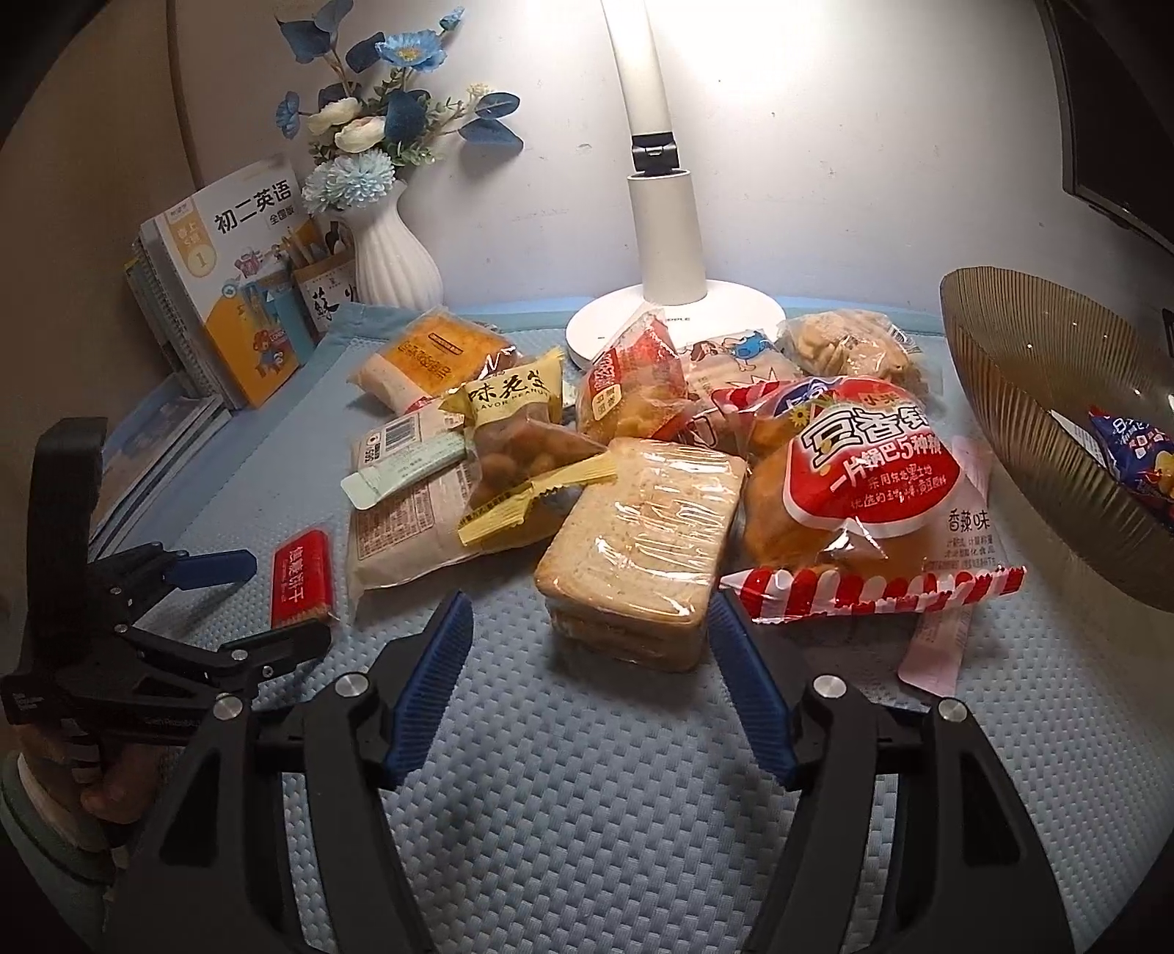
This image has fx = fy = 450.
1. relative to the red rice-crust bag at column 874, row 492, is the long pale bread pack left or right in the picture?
Left.
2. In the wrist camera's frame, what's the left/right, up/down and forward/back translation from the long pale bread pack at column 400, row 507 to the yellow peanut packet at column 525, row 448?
Right: 0.059 metres, up: 0.024 metres, back: 0.019 metres.
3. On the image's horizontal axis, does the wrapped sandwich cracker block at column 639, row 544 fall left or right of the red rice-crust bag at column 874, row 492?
Left.
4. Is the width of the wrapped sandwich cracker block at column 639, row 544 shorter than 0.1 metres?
Yes.
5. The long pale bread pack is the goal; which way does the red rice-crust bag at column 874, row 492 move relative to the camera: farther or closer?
Farther.
